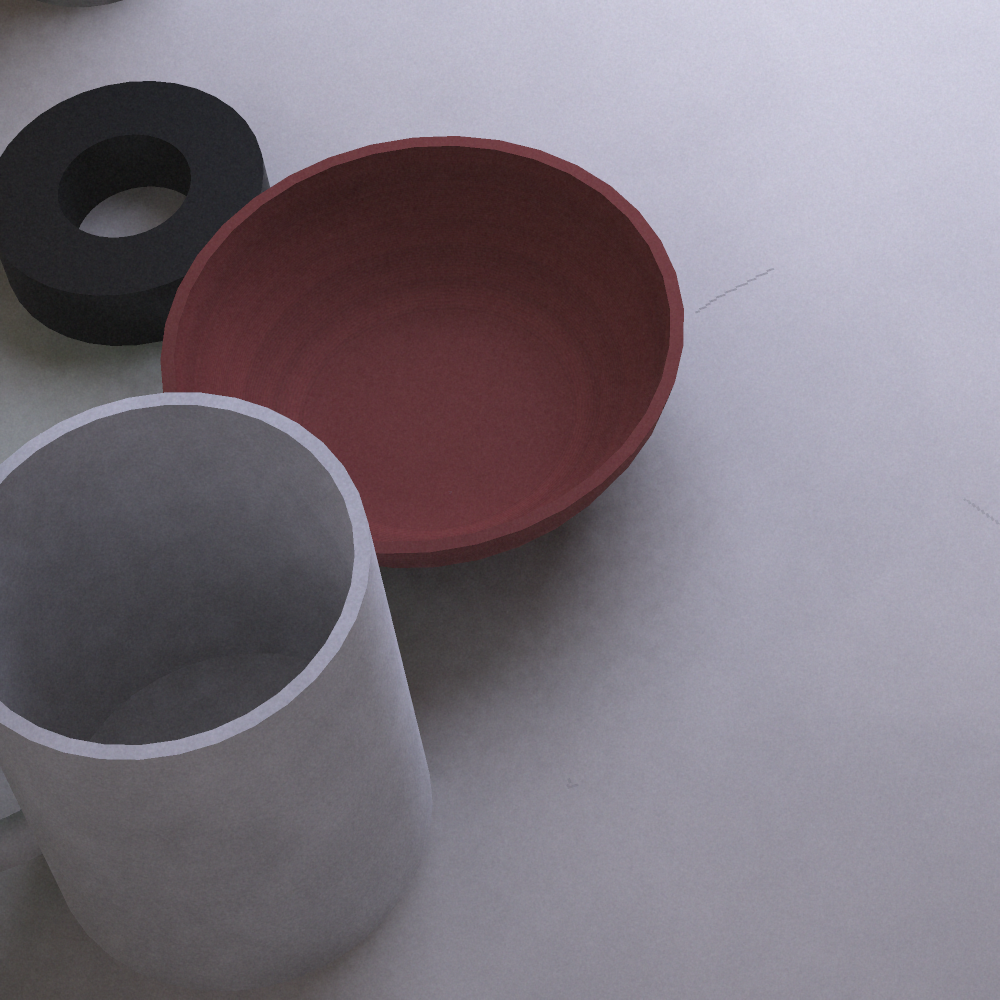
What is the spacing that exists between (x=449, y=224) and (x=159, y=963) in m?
0.19

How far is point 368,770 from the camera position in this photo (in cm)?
55.9

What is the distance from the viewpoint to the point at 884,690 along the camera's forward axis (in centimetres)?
61.7

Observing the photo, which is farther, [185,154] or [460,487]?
[185,154]

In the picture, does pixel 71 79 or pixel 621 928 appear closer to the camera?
pixel 621 928

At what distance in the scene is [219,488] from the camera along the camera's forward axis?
0.58m

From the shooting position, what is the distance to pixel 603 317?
26.18 inches

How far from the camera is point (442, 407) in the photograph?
667mm

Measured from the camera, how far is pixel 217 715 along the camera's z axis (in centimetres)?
62.6

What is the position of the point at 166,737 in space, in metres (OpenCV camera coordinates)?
(-0.071, 0.050, 0.624)

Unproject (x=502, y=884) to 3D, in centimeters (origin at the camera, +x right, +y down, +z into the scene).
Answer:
(0.1, 7.9, 60.0)

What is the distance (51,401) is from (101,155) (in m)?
0.07

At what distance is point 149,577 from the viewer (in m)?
0.60

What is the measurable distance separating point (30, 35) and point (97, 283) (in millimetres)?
106

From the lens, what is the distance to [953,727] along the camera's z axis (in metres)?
0.61

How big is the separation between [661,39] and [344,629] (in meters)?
0.26

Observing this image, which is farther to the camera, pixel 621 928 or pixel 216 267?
pixel 216 267
